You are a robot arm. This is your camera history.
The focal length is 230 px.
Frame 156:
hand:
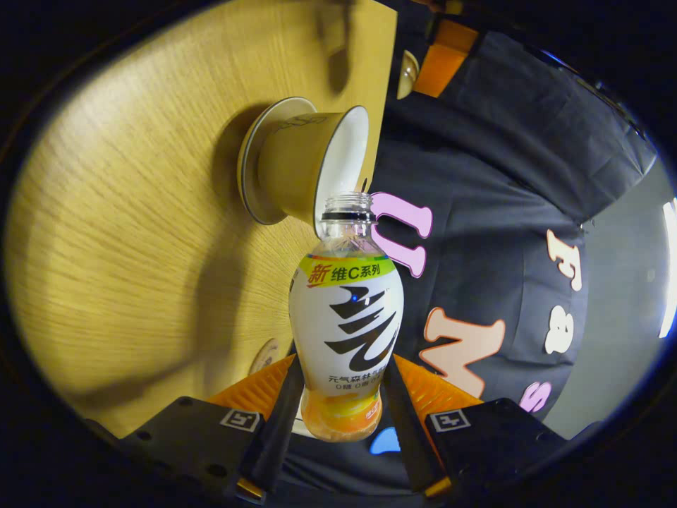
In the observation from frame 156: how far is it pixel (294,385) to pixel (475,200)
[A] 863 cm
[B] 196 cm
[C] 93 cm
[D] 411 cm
[C]
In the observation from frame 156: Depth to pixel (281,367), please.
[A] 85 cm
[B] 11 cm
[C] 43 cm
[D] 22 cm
[B]
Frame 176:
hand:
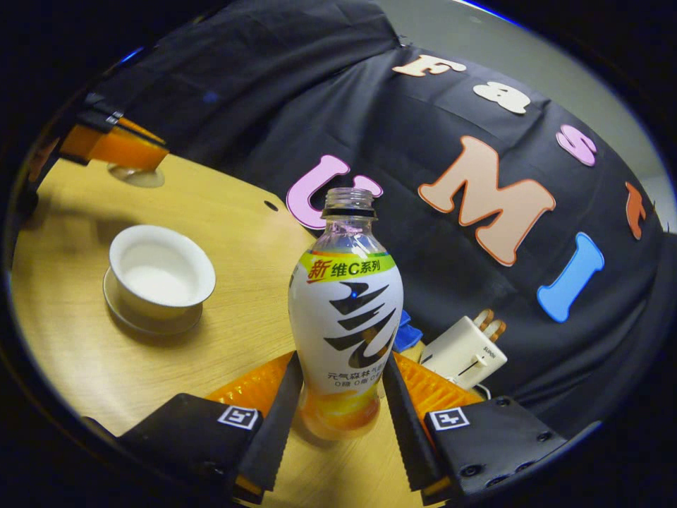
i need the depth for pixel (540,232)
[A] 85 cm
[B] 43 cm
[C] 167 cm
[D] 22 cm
[B]
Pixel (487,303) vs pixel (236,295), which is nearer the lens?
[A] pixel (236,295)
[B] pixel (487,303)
[A]
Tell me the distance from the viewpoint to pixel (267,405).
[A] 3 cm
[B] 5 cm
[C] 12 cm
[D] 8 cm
[D]
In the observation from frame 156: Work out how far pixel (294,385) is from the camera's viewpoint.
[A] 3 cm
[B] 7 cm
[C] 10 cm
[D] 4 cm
[C]
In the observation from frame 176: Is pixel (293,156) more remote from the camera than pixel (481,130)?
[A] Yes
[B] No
[A]
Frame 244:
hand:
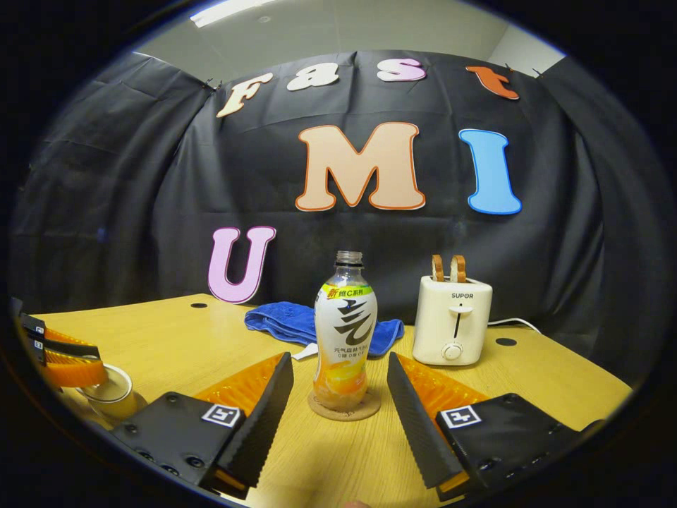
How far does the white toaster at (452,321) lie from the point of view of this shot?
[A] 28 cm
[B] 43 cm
[A]
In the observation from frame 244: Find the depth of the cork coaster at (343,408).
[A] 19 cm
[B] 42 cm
[A]
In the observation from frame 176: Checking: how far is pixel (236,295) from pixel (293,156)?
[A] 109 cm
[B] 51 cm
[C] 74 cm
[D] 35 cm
[C]
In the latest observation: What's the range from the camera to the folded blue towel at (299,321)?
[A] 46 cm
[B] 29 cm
[A]
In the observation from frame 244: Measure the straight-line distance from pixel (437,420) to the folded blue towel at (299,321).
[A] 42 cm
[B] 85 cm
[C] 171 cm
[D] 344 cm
[A]
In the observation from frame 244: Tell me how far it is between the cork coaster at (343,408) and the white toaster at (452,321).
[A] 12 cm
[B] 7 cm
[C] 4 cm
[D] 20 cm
[D]
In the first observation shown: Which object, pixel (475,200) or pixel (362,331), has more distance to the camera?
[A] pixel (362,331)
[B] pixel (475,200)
[B]
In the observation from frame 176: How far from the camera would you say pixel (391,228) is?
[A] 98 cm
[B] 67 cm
[B]
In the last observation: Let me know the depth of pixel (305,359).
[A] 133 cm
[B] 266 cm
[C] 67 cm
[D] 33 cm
[D]
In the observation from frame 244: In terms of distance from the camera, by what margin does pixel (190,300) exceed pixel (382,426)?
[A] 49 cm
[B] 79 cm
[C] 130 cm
[A]
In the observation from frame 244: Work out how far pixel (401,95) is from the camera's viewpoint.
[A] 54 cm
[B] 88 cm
[A]
